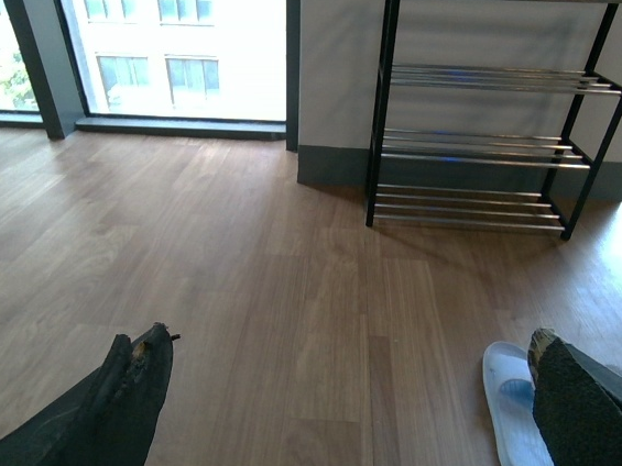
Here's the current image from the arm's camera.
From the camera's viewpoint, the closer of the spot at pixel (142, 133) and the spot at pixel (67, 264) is the spot at pixel (67, 264).
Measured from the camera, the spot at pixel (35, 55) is 148.8 cm away.
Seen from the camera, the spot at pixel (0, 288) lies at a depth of 85.6 cm.
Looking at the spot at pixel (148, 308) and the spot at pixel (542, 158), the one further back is the spot at pixel (542, 158).
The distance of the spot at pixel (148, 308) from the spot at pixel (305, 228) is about 42.1 cm.
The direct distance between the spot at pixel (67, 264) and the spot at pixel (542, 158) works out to 119.7 cm.
